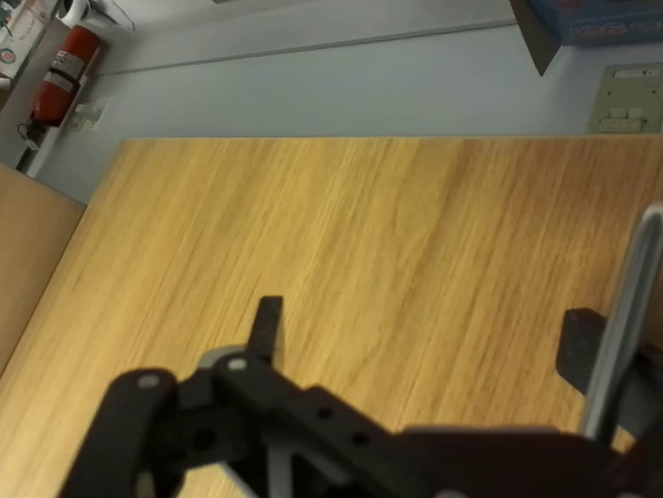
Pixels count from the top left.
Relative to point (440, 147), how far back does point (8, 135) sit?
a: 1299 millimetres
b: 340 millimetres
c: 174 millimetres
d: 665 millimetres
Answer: a
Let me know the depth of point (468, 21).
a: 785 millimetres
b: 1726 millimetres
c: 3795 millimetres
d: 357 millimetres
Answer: a
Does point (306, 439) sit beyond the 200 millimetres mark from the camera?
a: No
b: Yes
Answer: a
